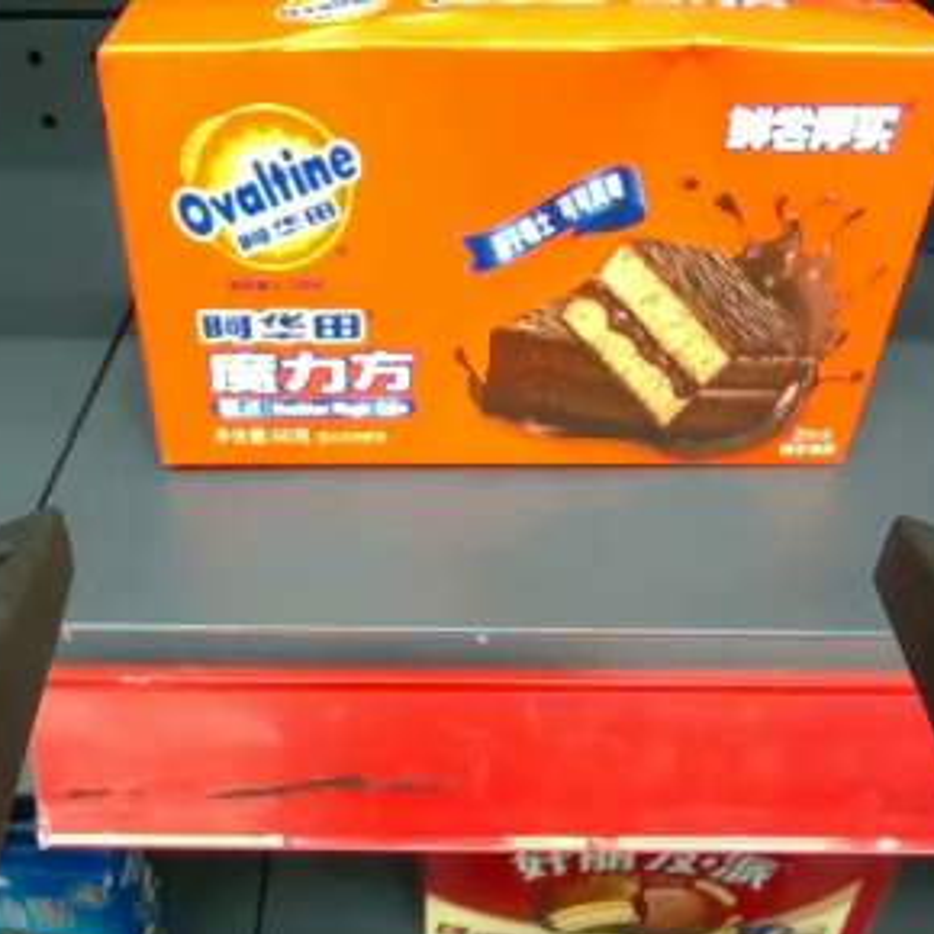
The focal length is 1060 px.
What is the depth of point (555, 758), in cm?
23.2
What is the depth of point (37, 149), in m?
0.45
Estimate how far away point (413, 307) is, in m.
0.25
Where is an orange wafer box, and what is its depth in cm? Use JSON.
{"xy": [529, 223], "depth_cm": 24.3}
